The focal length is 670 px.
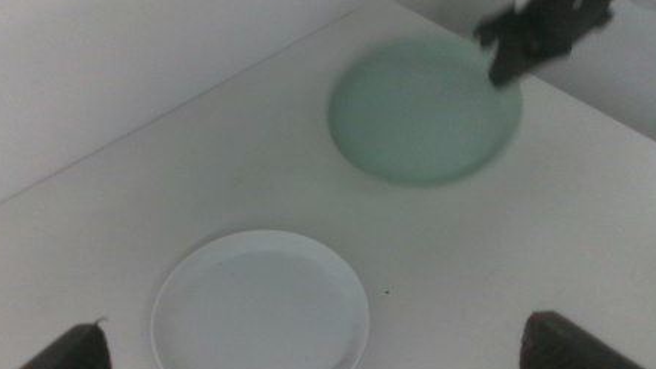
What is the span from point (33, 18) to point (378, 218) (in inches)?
15.02

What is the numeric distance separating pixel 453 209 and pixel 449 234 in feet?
0.112

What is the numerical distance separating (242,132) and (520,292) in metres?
0.357

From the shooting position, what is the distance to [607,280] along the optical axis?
0.648m

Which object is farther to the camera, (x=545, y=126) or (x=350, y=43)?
(x=350, y=43)

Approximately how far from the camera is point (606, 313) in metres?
0.623

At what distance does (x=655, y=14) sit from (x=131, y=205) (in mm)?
652

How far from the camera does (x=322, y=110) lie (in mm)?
808

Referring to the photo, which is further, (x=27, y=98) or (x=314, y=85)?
(x=314, y=85)

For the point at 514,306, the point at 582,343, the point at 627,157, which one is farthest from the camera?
the point at 627,157

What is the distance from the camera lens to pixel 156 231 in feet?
2.250

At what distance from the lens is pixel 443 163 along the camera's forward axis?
0.732m

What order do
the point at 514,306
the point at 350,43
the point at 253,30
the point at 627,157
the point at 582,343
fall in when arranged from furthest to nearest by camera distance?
the point at 350,43
the point at 253,30
the point at 627,157
the point at 514,306
the point at 582,343

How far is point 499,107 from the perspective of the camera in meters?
0.787

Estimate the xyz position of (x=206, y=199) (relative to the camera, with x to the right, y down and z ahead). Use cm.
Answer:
(-13.1, 1.6, 71.6)

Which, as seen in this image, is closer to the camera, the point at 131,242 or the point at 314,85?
the point at 131,242

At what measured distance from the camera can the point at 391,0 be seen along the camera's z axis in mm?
965

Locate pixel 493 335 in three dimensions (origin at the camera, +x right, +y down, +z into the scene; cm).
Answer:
(14.7, 13.4, 60.3)

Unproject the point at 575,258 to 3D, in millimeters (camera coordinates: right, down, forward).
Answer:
(239, 72, 665)

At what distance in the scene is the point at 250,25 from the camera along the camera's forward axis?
82.9 cm

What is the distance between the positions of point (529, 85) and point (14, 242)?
61.8 centimetres

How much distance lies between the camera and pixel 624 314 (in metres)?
0.623

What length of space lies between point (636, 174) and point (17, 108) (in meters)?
0.646
